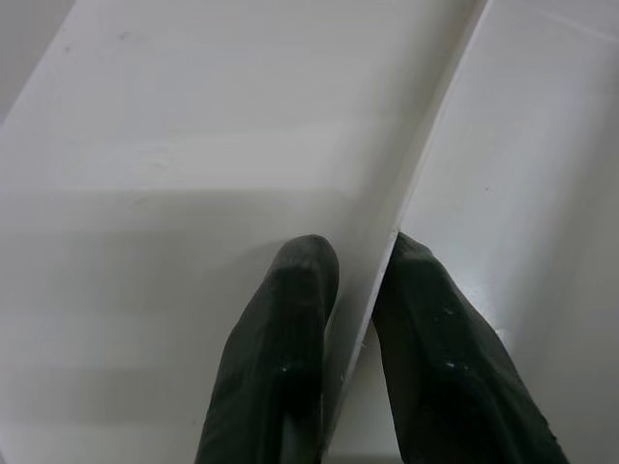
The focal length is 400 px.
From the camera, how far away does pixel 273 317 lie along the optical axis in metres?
0.064

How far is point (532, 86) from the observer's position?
4.79 inches

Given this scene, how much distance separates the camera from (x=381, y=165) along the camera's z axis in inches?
4.55

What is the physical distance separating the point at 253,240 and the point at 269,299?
0.047 meters

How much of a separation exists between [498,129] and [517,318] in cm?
5.5

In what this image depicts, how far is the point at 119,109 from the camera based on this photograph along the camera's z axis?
0.415 feet

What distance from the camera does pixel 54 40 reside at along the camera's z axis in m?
0.131

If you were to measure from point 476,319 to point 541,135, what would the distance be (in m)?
0.080

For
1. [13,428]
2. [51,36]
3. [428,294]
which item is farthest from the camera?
[51,36]

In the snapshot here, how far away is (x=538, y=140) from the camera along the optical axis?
0.380ft

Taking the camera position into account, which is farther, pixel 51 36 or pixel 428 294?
pixel 51 36

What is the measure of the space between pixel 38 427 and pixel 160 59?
0.114m

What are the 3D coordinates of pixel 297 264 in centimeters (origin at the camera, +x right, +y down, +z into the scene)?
(-0.3, 0.6, 7.6)

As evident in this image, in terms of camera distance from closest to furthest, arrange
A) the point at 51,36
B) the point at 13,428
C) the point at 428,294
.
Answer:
1. the point at 428,294
2. the point at 13,428
3. the point at 51,36

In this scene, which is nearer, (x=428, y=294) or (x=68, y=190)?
(x=428, y=294)

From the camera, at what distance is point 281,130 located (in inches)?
4.73

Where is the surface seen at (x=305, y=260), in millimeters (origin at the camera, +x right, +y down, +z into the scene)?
(-1, 6, 78)

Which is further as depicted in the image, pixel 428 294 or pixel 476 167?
pixel 476 167

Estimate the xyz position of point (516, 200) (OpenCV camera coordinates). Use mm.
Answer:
(58, -9, 111)

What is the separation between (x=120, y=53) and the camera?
0.131 m

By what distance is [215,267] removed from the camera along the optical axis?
0.113m

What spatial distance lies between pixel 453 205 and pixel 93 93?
120 mm

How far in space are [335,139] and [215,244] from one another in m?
0.047
